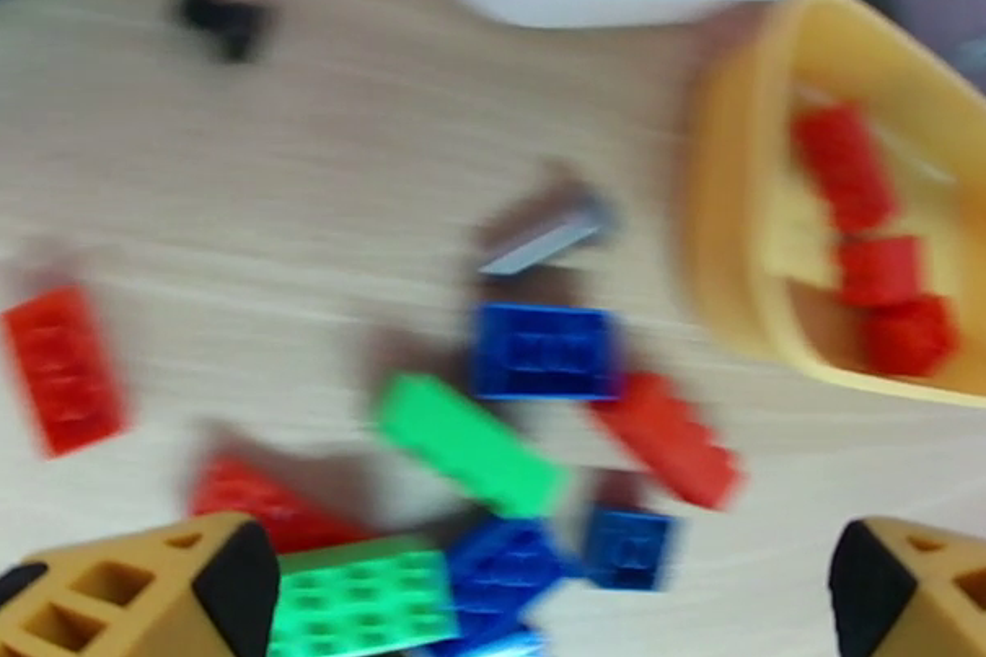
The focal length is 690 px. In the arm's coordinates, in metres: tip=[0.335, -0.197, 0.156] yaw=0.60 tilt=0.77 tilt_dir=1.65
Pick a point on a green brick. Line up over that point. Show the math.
Green brick: pixel (431, 421)
Going straight down, the gripper lands at: (363, 433)
Error right in the picture ≈ 0.015 m
Error up in the picture ≈ 0.008 m
Picture right, in the arm's axes = (cos(yaw), sin(yaw)) = (cos(0.60), sin(0.60)) = (0.825, 0.565)
Picture up, in the arm's axes = (-sin(yaw), cos(yaw)) = (-0.565, 0.825)
Move = error right × picture right + error up × picture up = 0.015 × (0.825, 0.565) + 0.008 × (-0.565, 0.825) = (0.008, 0.015) m
New position = tip + move = (0.335, -0.197) + (0.008, 0.015) = (0.343, -0.182) m
Length of the move = √(0.008² + 0.015²) = 0.017 m
Lined up before the move (within 0.02 m)? 0.017 < 0.02, so yes
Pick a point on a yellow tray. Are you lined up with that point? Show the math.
Yellow tray: pixel (757, 232)
Going straight down, the gripper lands at: (363, 433)
Error right in the picture ≈ 0.116 m
Error up in the picture ≈ 0.069 m
Picture right, in the arm's axes = (cos(yaw), sin(yaw)) = (cos(0.60), sin(0.60)) = (0.825, 0.565)
Picture up, in the arm's axes = (-sin(yaw), cos(yaw)) = (-0.565, 0.825)
Move = error right × picture right + error up × picture up = 0.116 × (0.825, 0.565) + 0.069 × (-0.565, 0.825) = (0.057, 0.122) m
New position = tip + move = (0.335, -0.197) + (0.057, 0.122) = (0.392, -0.075) m
Length of the move = √(0.057² + 0.122²) = 0.135 m
Lined up (within 0.02 m)? 0.135 ≥ 0.02, so no
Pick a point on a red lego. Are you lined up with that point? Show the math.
Red lego: pixel (51, 335)
Going straight down, the gripper lands at: (363, 433)
Error right in the picture ≈ -0.107 m
Error up in the picture ≈ 0.027 m
Picture right, in the arm's axes = (cos(yaw), sin(yaw)) = (cos(0.60), sin(0.60)) = (0.825, 0.565)
Picture up, in the arm's axes = (-sin(yaw), cos(yaw)) = (-0.565, 0.825)
Move = error right × picture right + error up × picture up = -0.107 × (0.825, 0.565) + 0.027 × (-0.565, 0.825) = (-0.104, -0.038) m
New position = tip + move = (0.335, -0.197) + (-0.104, -0.038) = (0.231, -0.235) m
Length of the move = √((-0.104)² + (-0.038)²) = 0.111 m
Lined up (within 0.02 m)? 0.111 ≥ 0.02, so no
